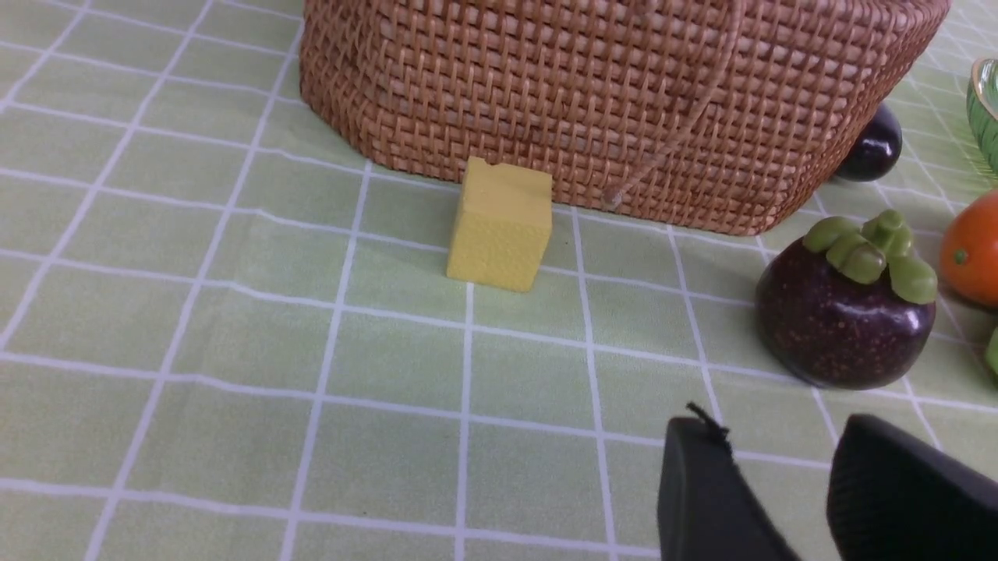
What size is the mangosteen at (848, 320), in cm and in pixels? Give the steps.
Actual span ≈ 6.8 cm
Endpoints: (836, 216), (857, 390)
Span in pixels = √((857 − 836)² + (390 − 216)²) = 175 px
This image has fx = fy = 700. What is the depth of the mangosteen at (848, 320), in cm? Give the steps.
Distance = focal length × actual span ÷ span in pixels = 700 × 6.8 ÷ 175 = 27.2 cm
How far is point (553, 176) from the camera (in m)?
0.307
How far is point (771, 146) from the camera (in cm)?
29.7
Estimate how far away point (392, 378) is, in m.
0.250
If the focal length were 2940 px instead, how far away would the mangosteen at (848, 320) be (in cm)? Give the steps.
Distance = focal length × actual span ÷ span in pixels = 2940 × 6.8 ÷ 175 = 114.2 cm
